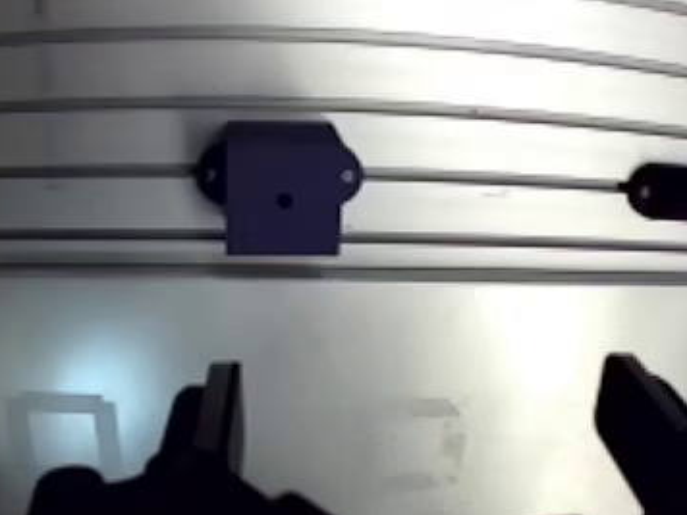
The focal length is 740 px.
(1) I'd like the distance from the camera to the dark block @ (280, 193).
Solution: 18.7 in
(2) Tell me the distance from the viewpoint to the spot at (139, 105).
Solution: 19.9 in
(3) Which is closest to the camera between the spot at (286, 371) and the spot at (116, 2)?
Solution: the spot at (116, 2)
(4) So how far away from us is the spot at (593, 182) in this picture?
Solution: 22.4 in
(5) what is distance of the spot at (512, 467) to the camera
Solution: 25.5 in
